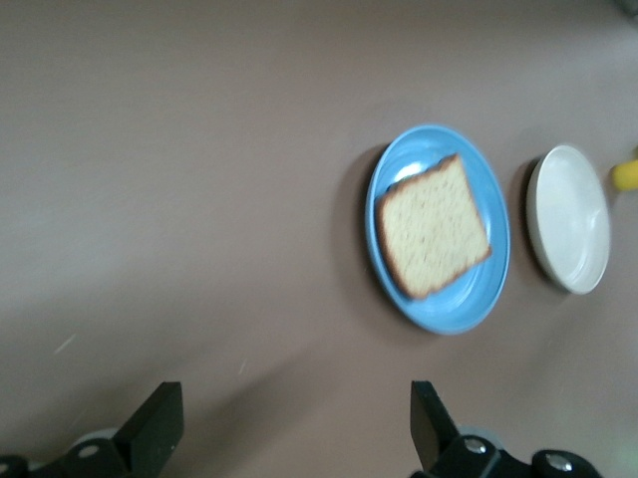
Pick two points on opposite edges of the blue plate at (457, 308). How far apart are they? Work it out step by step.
Physical size ~ 20.6 cm
Edges: (426, 126), (449, 334)
Size in pixels = sqrt((449 - 426)**2 + (334 - 126)**2) = 209 px
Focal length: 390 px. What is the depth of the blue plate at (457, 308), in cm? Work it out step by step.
Distance from the camera = focal length * physical size / size in pixels = 390 * 20.6 / 209 = 38.4 cm
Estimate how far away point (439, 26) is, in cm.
45.4
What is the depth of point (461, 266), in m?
0.382
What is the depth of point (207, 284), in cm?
27.3
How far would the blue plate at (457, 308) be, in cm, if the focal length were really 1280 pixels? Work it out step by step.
Distance from the camera = focal length * physical size / size in pixels = 1280 * 20.6 / 209 = 126.2 cm
